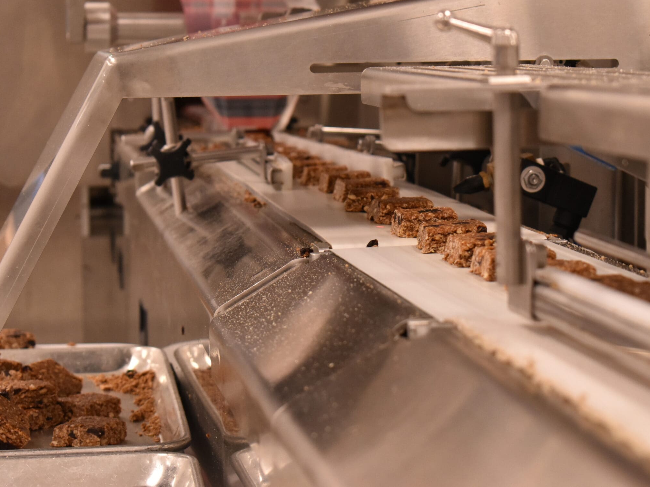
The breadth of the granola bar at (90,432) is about three centimetres.
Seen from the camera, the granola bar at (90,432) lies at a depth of one hundred thirty centimetres.
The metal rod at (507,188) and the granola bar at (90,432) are fifty-five centimetres apart.
